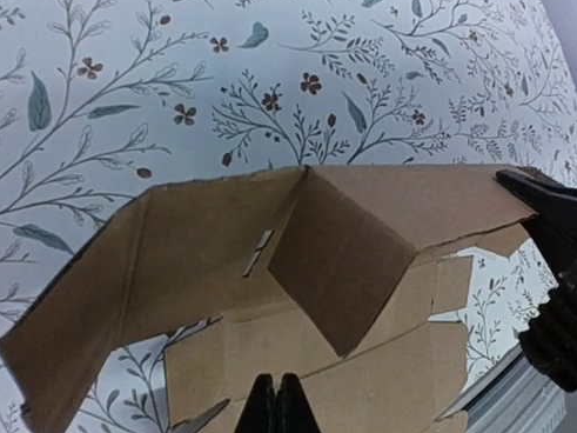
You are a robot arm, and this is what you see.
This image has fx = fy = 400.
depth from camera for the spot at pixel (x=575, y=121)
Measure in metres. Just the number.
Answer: 0.497
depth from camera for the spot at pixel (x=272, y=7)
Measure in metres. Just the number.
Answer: 0.257
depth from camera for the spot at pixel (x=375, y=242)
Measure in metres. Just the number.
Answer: 0.110
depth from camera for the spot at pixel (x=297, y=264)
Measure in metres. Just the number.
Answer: 0.132
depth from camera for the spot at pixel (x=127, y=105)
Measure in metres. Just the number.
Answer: 0.205
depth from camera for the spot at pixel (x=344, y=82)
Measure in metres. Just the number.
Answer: 0.279
